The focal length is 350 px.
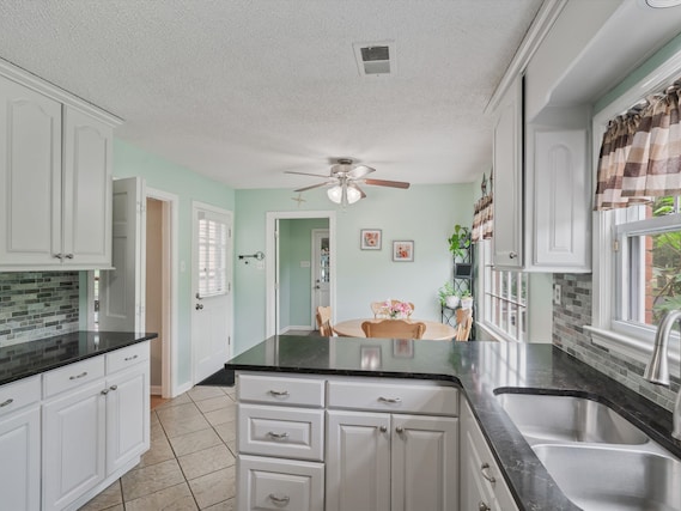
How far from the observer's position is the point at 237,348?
497cm

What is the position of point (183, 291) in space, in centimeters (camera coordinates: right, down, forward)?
(-169, 39, 386)

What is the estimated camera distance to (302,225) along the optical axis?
23.6 ft

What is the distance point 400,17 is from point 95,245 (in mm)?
2294

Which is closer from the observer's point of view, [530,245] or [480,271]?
[530,245]

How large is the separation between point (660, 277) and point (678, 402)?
0.59 m

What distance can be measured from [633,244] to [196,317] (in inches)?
158

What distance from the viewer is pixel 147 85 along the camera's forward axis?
6.86 ft

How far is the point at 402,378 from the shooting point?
1544 millimetres

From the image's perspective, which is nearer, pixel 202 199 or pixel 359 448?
pixel 359 448

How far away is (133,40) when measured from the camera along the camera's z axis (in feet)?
5.47

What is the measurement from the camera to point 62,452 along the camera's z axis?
1875mm

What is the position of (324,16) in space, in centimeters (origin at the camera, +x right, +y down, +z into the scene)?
(-6, -100, 146)

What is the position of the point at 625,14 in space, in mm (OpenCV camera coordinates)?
(842, -710, 984)

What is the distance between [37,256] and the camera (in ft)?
6.72

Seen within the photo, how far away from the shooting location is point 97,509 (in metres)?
2.07

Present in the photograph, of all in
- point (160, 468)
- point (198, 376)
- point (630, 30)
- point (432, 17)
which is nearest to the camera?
point (630, 30)

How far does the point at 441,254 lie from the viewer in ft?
14.9

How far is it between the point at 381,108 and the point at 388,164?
139 centimetres

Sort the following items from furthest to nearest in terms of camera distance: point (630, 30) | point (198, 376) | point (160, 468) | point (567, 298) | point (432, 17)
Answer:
point (198, 376), point (160, 468), point (567, 298), point (432, 17), point (630, 30)

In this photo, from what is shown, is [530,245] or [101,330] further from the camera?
[101,330]

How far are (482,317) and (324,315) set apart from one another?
2.01 meters

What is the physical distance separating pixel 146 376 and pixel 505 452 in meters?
2.38
